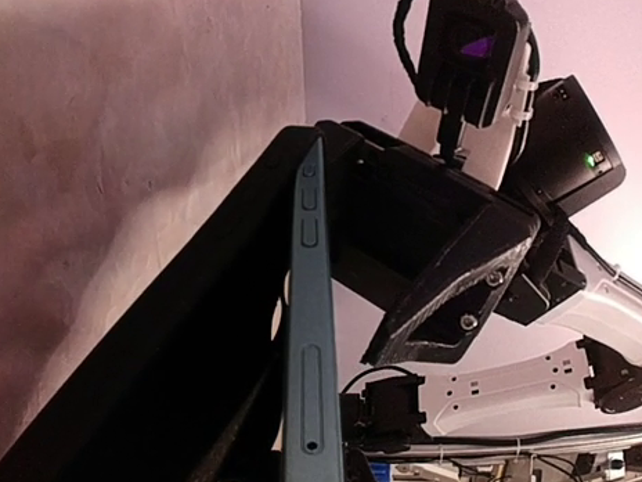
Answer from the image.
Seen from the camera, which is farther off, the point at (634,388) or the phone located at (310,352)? The point at (634,388).
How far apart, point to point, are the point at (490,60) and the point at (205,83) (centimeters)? 15.1 cm.
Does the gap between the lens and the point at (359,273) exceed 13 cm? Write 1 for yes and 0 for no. 1
